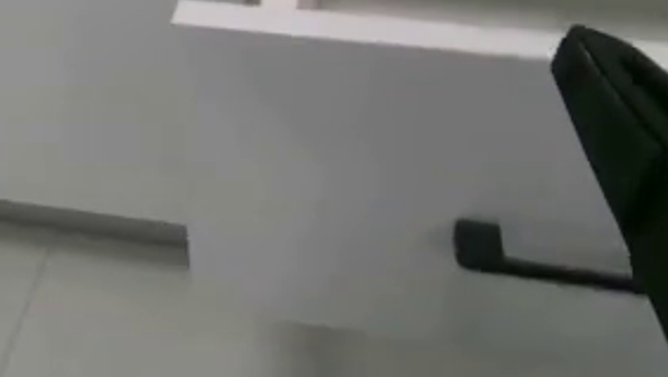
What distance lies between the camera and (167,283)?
2.709ft

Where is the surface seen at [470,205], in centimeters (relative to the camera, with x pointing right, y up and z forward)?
(5.9, -0.7, 36.6)

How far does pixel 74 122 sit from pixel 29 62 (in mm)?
70

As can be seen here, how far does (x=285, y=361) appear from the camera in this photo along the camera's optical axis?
0.790 m

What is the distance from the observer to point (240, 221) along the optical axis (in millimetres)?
381

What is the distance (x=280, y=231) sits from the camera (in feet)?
1.265

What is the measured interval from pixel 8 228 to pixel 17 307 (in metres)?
0.100

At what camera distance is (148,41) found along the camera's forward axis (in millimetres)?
596

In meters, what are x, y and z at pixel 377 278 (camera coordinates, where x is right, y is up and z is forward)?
(0.020, -0.045, 0.412)

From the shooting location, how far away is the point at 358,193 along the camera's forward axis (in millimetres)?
363

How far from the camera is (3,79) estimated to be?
63.9 cm

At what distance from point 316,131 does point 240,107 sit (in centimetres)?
3.4

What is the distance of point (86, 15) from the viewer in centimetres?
58.0

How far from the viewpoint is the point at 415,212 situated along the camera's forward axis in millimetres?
372

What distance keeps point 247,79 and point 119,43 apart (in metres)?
0.326

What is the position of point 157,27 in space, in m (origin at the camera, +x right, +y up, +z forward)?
(-0.138, 0.125, 0.586)

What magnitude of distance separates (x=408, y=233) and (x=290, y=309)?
0.296ft

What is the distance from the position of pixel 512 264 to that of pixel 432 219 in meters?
0.040

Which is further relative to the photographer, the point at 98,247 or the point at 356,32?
the point at 98,247
